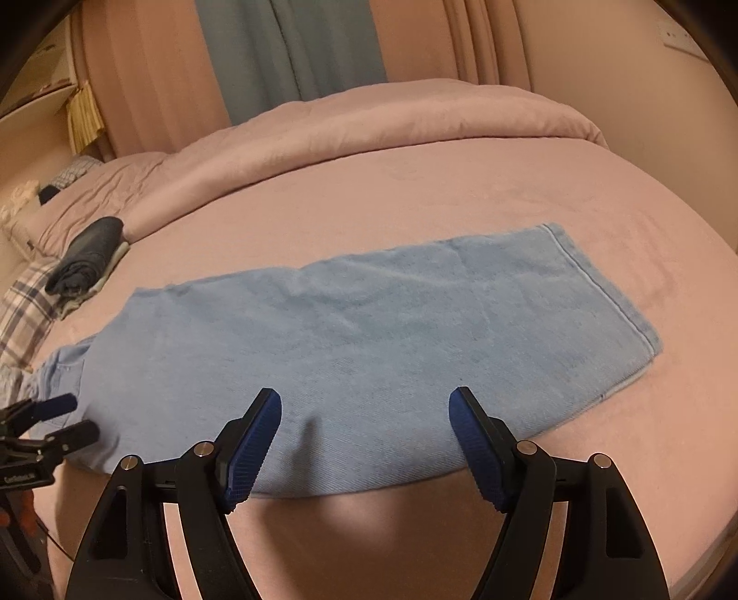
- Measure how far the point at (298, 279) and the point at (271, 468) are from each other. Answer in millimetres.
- 137 mm
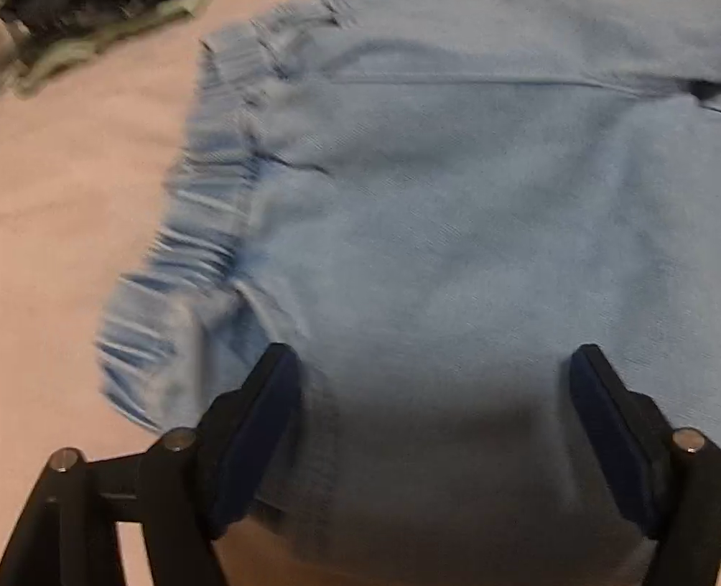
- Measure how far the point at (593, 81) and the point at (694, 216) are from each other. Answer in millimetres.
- 70 mm
